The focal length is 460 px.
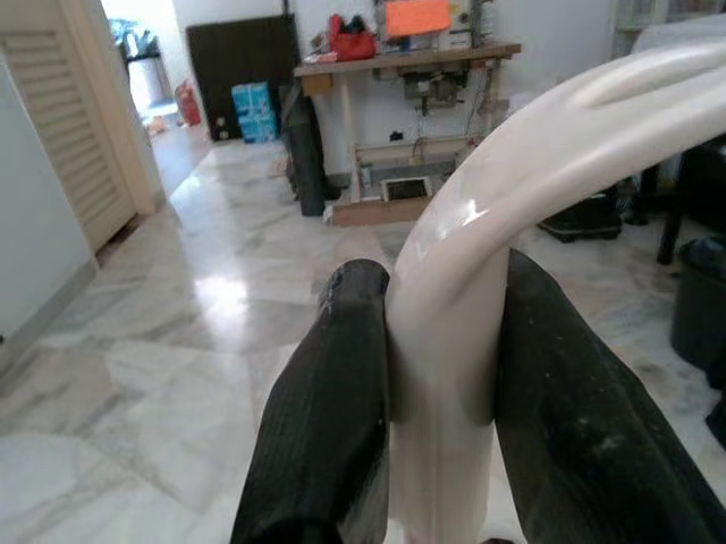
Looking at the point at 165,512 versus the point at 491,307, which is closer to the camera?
the point at 491,307

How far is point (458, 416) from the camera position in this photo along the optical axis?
0.077 metres

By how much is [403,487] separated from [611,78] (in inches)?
3.19

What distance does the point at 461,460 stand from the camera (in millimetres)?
84

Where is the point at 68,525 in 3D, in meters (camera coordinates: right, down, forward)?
(-0.595, 0.526, 0.915)

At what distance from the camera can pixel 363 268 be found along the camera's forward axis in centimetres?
9.2

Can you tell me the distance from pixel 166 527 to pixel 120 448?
0.862ft

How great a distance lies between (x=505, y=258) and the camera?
0.066 metres

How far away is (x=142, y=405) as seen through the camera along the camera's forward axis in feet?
3.855

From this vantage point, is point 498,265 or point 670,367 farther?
point 670,367

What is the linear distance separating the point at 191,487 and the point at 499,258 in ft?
3.563

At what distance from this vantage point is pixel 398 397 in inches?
3.14

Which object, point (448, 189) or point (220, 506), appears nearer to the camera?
point (448, 189)

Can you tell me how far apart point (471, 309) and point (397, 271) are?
13mm

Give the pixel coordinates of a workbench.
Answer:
(408, 68)

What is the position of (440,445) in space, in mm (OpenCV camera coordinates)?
(14, 33, 82)

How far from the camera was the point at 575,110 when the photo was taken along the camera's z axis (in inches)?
2.53

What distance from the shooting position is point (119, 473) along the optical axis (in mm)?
1005
